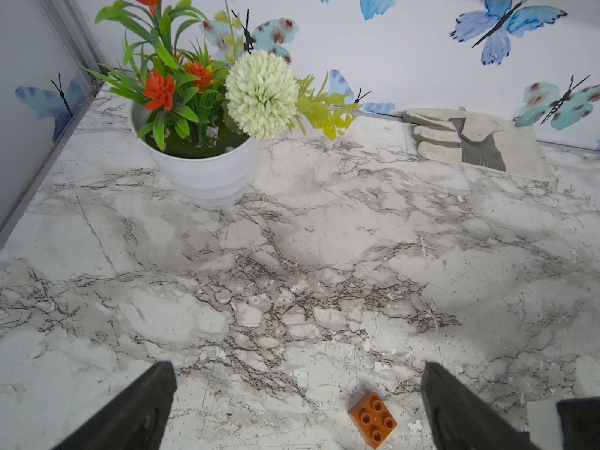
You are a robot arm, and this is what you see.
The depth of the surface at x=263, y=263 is 0.312 metres.
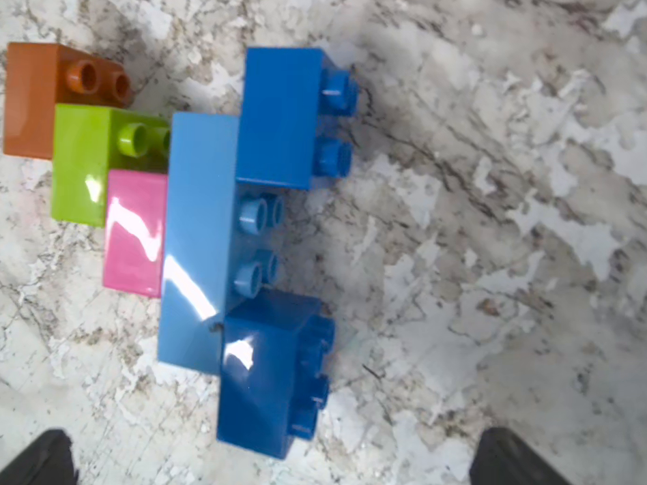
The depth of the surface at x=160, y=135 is 0.132 metres.
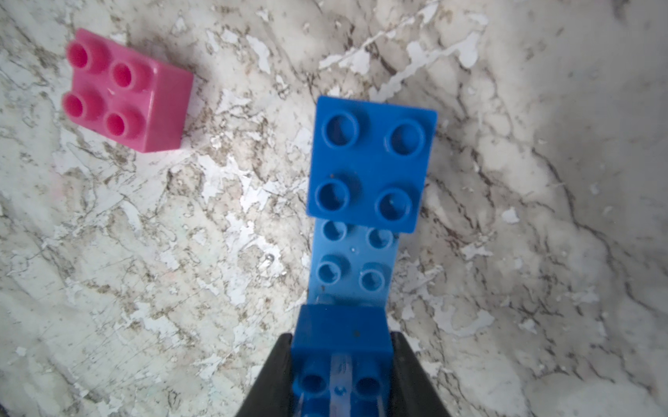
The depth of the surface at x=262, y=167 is 0.114 metres.
